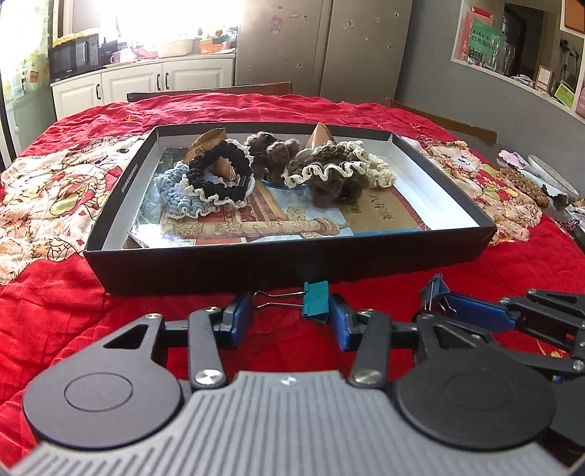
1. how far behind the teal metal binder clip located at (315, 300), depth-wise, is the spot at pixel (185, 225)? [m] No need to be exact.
0.04 meters
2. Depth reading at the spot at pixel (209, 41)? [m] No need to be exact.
1.43 meters
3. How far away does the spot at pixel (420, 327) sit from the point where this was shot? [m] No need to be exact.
0.09 meters
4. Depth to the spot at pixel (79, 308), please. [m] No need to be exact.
0.14 meters
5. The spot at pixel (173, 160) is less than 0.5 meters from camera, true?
yes
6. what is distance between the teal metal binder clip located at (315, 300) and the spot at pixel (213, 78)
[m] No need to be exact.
1.71 meters
